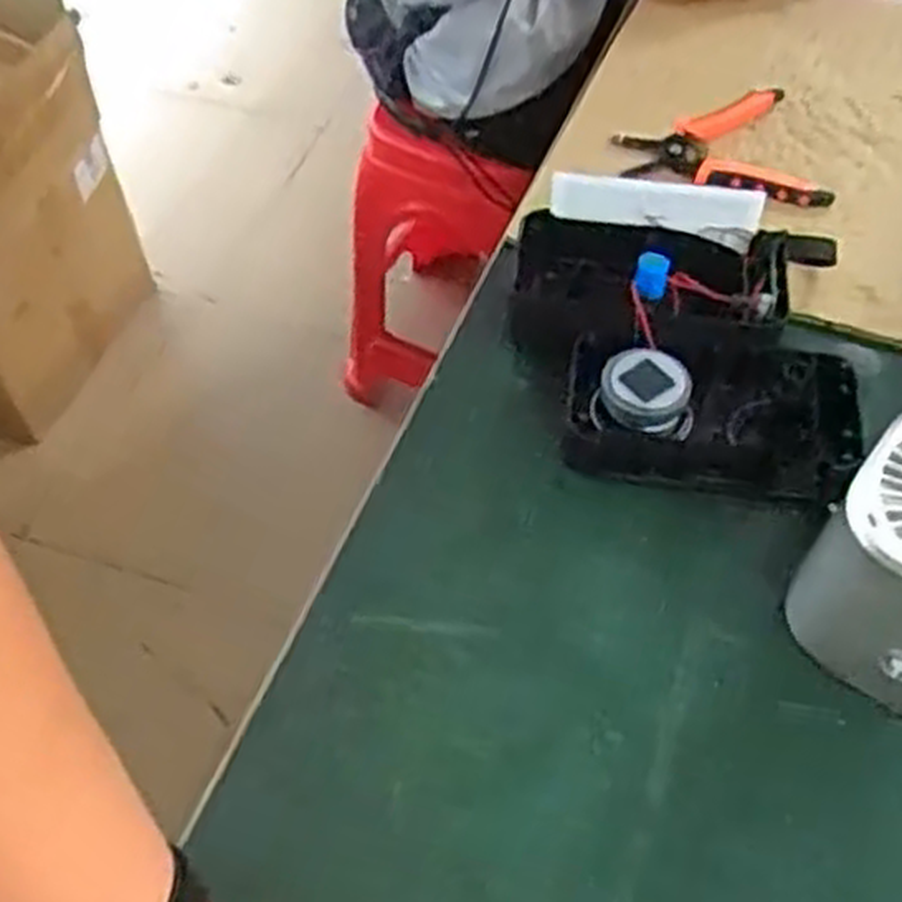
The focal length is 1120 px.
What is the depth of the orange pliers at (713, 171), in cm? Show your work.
Edge pixels: (628, 169), (831, 206)
Physical size across the line of sight ≈ 15.9 cm
Size in the image = √((831 − 628)² + (206 − 169)²) = 206 px
Depth = focal length × physical size ÷ size in the image = 1120 × 15.9 ÷ 206 = 86.4 cm
